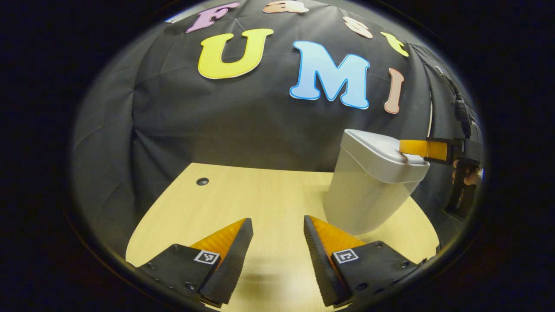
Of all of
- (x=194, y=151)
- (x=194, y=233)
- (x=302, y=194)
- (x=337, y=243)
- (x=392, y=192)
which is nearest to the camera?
(x=337, y=243)

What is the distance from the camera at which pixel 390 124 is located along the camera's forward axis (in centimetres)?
51.2

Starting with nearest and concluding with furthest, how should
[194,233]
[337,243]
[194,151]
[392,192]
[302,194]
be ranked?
1. [337,243]
2. [392,192]
3. [194,233]
4. [302,194]
5. [194,151]

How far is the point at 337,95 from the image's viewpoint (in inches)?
18.87

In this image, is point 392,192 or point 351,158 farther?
point 351,158

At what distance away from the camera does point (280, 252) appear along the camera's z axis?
0.936 feet

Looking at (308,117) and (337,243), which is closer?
(337,243)

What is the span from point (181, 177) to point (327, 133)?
69.1 centimetres

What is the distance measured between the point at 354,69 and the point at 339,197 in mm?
597

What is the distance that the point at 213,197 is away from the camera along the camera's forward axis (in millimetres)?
451

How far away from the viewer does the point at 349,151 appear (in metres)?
0.315

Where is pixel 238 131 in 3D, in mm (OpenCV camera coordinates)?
(-167, -141, 565)

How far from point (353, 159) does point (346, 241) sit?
0.256m

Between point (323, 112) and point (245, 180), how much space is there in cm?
45.7

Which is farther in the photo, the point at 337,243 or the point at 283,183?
the point at 283,183

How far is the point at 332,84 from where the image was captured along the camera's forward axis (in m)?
0.457

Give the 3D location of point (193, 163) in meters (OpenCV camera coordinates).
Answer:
(-0.445, 0.019, 0.639)

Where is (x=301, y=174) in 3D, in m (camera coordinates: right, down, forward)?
(0.116, 0.077, 0.640)

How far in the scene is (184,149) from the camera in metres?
0.601

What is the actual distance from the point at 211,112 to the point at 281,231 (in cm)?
57.8

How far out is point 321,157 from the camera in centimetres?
61.7

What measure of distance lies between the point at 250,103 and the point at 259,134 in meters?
0.152

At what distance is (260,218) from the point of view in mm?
396
